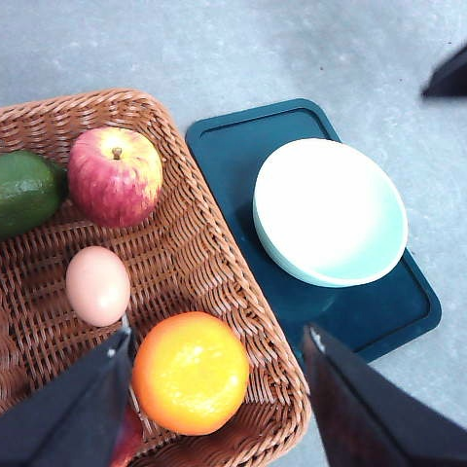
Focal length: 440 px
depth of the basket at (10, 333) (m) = 0.318
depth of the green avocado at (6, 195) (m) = 0.303
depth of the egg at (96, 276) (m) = 0.308
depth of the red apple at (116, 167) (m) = 0.312
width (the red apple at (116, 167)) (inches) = 2.6
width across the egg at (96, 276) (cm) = 4.3
